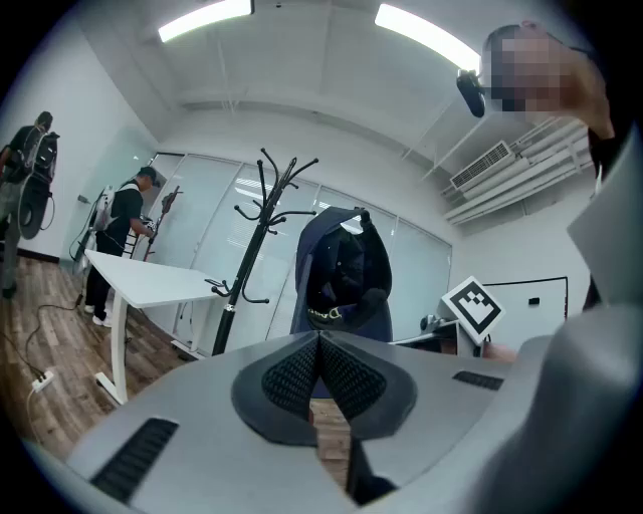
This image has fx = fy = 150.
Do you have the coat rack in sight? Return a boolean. True
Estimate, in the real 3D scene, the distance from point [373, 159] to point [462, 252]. A string stretched from point [373, 159] to point [462, 252] would measure 1.92 m.
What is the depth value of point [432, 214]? The distance from the camera to point [432, 214] is 1.81 m.
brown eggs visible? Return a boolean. False
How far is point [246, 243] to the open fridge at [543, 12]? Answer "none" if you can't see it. none
